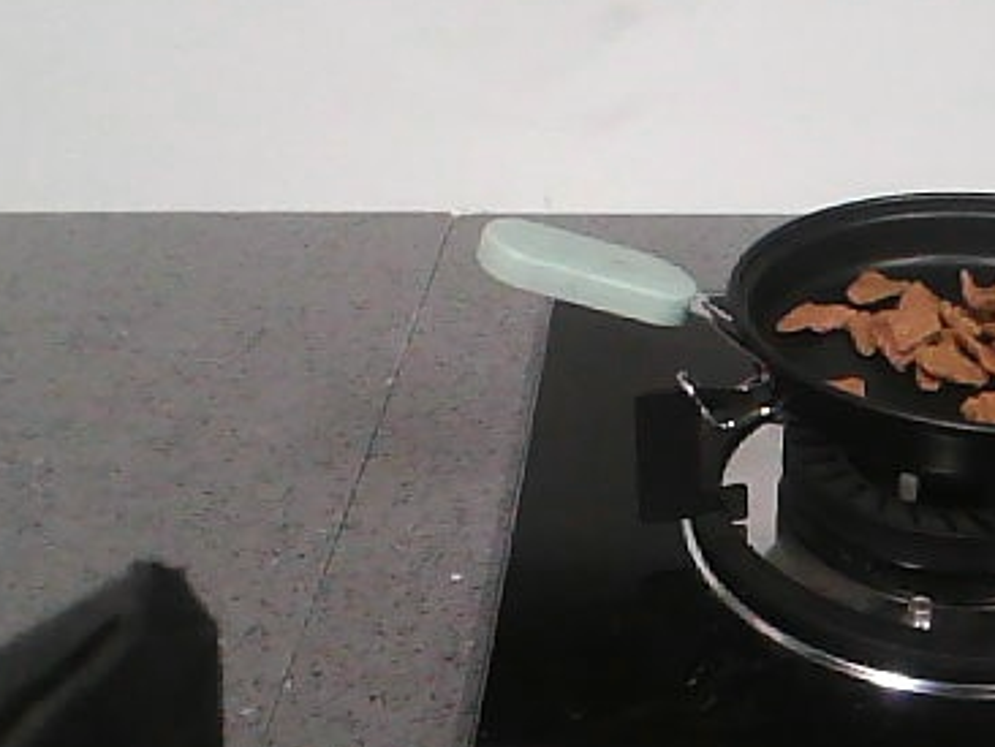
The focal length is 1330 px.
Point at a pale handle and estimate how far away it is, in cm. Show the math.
Pixel: (547, 262)
Edges: (479, 241), (691, 301)
Apparent span = √((691 - 479)² + (301 - 241)²) = 220 px
Actual span ≈ 6.3 cm
Depth = focal length × actual span / apparent span = 1330 × 6.3 / 220 = 38.1 cm
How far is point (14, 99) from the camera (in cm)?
66.1
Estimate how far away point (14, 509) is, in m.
0.474
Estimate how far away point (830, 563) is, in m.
0.420
